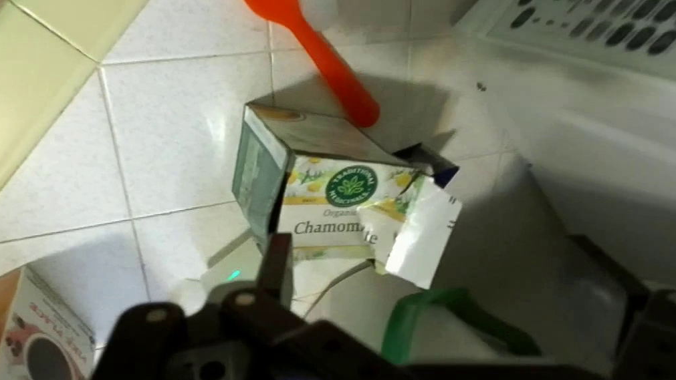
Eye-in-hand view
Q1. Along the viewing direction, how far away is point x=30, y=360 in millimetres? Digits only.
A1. 279

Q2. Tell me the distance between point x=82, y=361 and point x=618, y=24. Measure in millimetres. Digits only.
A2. 391

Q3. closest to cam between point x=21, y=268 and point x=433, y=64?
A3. point x=21, y=268

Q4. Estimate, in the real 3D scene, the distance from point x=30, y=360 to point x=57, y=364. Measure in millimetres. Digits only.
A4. 27

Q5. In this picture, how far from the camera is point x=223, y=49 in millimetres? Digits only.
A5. 322

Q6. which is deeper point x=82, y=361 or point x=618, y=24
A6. point x=82, y=361

